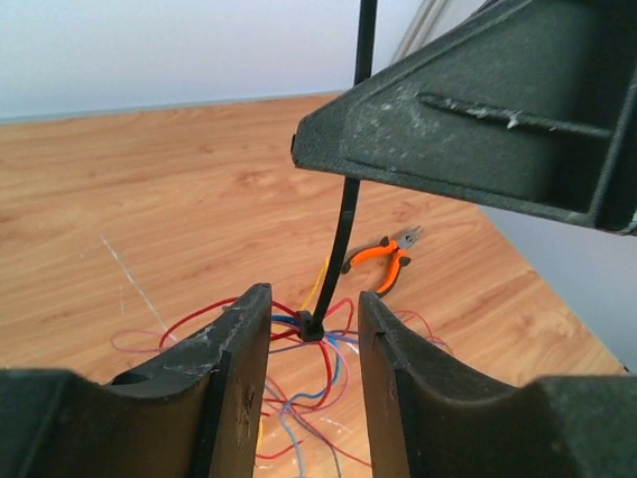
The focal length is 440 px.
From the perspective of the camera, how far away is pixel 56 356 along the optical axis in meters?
0.37

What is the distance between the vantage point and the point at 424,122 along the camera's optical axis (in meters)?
0.12

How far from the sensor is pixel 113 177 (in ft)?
1.67

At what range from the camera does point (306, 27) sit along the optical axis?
0.68 meters

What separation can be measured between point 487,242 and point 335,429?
0.41 meters

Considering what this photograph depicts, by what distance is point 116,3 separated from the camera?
1.608ft

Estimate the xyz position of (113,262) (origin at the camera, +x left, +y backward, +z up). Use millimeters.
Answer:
(210, -446, -24)

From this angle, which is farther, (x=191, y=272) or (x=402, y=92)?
(x=191, y=272)

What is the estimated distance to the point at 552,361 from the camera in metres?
0.59

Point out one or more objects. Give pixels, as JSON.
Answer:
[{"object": "wires", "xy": [326, 365]}]

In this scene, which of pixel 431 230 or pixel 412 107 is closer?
pixel 412 107

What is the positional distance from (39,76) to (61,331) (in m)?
0.31

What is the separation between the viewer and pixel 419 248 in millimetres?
627

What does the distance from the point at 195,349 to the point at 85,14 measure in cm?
53.1

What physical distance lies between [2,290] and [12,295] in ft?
0.04

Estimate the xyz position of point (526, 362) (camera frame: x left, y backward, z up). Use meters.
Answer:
(-0.271, -0.567, -0.161)

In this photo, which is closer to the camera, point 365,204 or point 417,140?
point 417,140

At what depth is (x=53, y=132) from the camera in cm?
51.7
